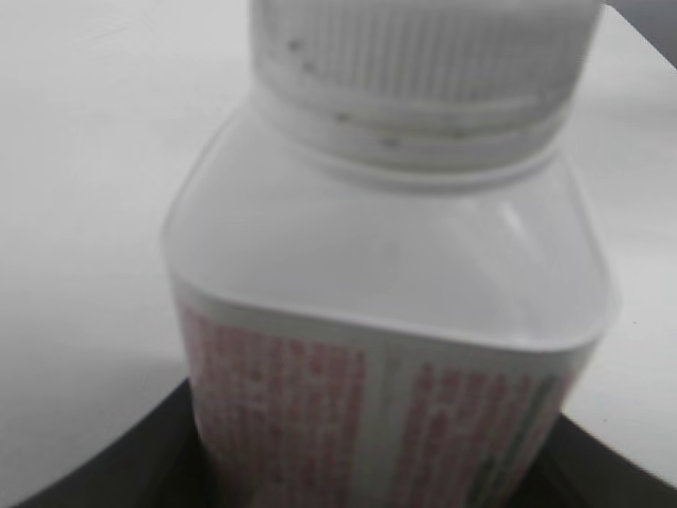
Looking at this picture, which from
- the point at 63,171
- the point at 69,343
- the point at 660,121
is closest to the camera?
the point at 69,343

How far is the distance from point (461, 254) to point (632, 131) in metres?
0.147

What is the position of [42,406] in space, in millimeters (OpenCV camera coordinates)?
(-73, 42, 130)

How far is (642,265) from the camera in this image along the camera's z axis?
18.6 centimetres

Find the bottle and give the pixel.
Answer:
[391,349]

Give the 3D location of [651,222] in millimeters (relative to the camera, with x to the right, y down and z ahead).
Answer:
(123, -5, 206)

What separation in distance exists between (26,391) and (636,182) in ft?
0.779

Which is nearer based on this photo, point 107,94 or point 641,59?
point 107,94

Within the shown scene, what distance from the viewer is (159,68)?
0.929 ft

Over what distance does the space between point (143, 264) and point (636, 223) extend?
0.602ft

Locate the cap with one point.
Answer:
[423,58]

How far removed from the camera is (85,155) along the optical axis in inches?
8.46

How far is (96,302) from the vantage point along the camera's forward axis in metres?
0.156

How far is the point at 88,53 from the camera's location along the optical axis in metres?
0.291

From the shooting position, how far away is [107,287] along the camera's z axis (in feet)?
0.528

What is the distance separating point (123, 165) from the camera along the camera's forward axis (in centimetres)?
21.2

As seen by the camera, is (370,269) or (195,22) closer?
(370,269)

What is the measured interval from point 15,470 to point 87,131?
0.154 m

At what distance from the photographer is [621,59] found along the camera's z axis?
34.2cm
